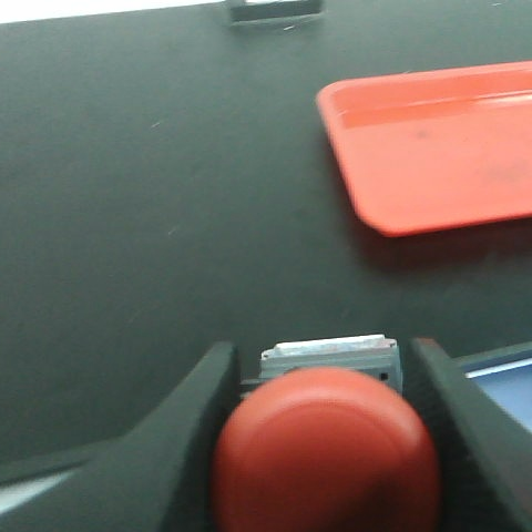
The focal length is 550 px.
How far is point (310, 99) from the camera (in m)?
0.691
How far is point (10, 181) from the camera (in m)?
0.575
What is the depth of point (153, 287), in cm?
46.6
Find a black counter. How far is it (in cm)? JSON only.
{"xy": [150, 222], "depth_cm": 52.7}
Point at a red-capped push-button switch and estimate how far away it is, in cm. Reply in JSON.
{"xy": [327, 449], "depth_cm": 8.9}
